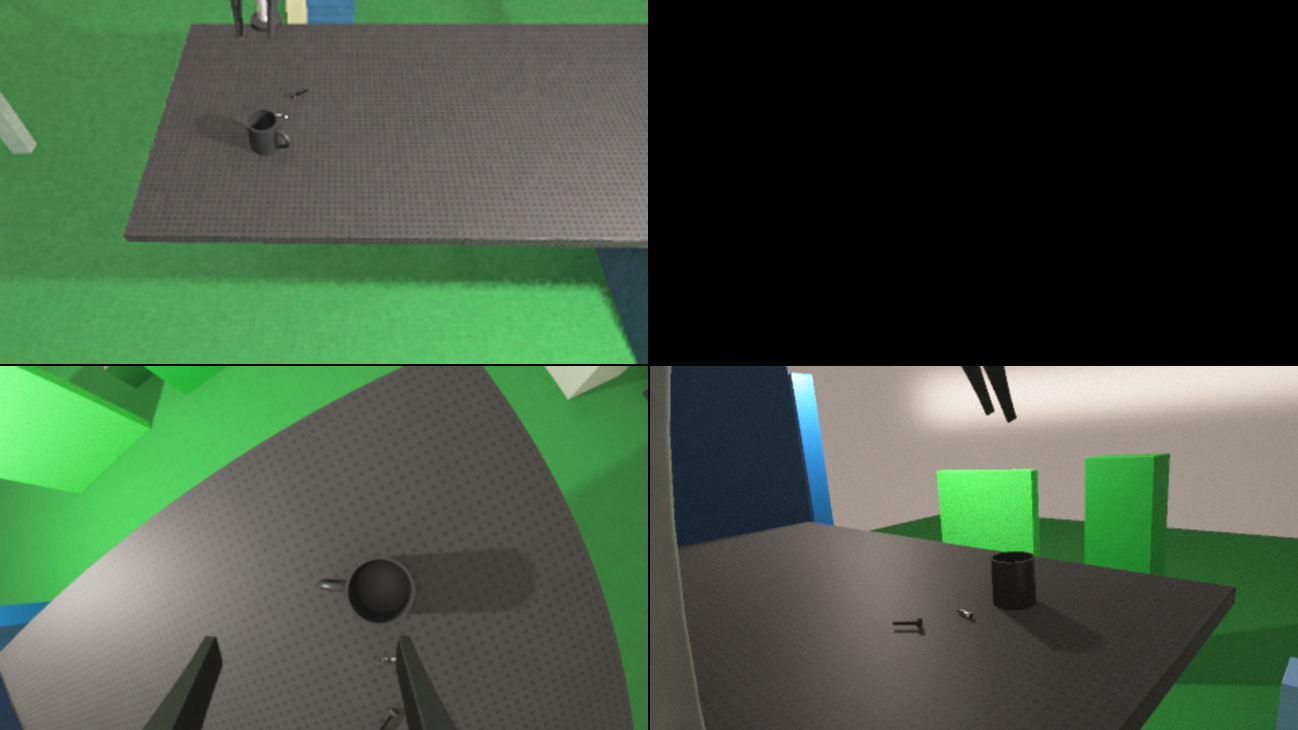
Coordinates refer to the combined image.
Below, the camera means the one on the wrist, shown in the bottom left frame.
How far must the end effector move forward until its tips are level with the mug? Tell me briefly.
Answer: About 25.1 cm along the axis.
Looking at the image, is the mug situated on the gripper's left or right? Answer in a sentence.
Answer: Pretty sure it's right.
